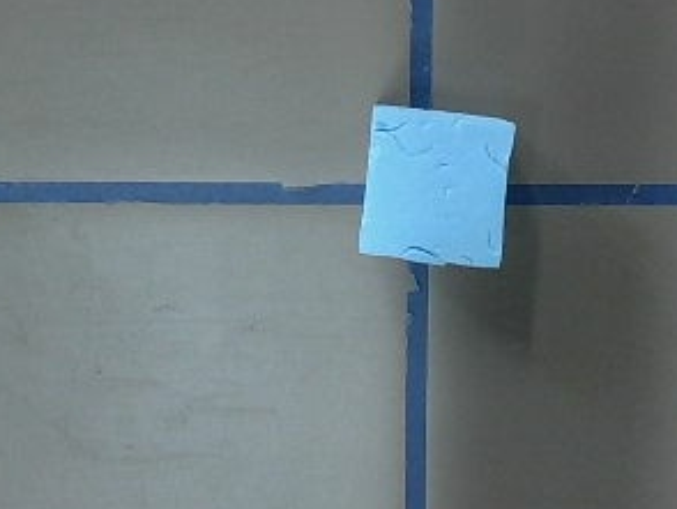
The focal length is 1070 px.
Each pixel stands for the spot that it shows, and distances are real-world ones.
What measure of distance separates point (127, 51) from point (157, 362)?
0.147 metres

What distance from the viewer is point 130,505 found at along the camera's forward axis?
0.533m

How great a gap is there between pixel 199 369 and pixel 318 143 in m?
0.123

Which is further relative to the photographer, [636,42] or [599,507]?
[599,507]

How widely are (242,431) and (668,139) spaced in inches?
9.68

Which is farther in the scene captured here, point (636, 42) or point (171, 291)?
point (171, 291)

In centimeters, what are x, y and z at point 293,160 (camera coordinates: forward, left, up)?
(49.9, 2.1, 4.4)

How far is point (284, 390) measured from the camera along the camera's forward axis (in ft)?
1.701

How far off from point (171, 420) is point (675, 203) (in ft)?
0.859

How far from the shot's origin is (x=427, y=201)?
1.436ft

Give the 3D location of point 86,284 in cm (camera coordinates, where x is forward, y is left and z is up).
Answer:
(51.5, 11.8, -1.4)

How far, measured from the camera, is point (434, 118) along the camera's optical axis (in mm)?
433

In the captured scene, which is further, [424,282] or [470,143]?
[424,282]

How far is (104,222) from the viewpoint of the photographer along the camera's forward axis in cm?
50.9

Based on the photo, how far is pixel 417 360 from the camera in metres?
0.512

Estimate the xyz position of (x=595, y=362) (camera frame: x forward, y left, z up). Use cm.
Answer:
(50.7, -12.3, -5.2)

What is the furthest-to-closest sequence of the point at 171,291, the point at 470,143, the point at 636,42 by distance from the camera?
the point at 171,291, the point at 636,42, the point at 470,143

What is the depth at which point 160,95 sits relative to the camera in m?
0.498

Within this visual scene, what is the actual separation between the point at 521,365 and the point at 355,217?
0.107m

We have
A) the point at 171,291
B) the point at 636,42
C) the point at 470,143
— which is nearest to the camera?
the point at 470,143

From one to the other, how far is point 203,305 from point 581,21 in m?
0.220

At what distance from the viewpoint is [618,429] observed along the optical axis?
0.512m

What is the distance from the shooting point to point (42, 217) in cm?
51.1
